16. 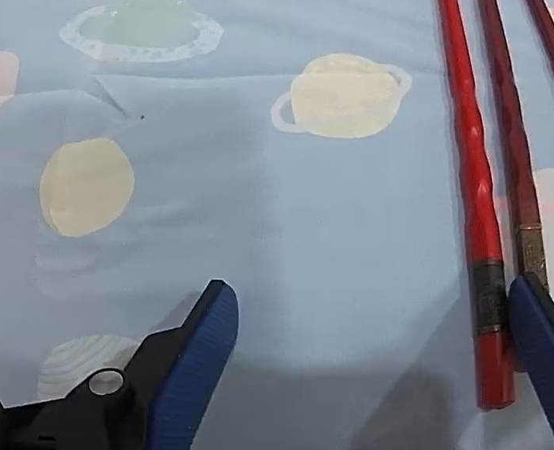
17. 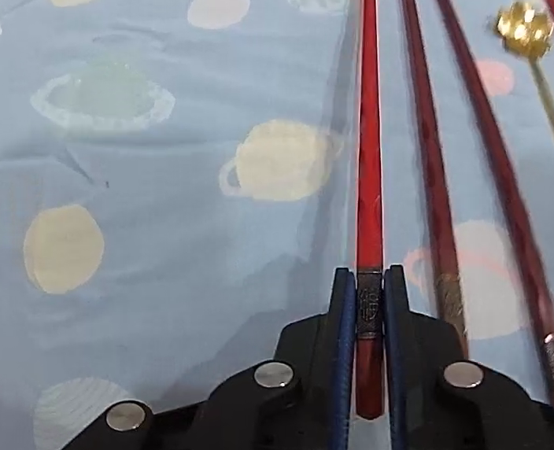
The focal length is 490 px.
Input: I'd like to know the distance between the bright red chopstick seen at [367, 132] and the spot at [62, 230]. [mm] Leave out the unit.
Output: 121
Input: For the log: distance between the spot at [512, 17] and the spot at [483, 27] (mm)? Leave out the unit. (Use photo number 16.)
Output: 14
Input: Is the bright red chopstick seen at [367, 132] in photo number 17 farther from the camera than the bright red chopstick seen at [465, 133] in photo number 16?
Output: Yes.
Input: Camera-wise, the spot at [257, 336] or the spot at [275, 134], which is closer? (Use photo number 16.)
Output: spot at [257, 336]
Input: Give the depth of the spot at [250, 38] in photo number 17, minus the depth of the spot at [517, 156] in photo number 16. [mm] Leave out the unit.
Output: 66
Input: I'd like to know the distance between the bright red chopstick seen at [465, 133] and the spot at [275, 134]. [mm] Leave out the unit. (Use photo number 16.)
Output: 59
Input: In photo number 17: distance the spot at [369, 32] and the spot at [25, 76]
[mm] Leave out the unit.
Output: 164
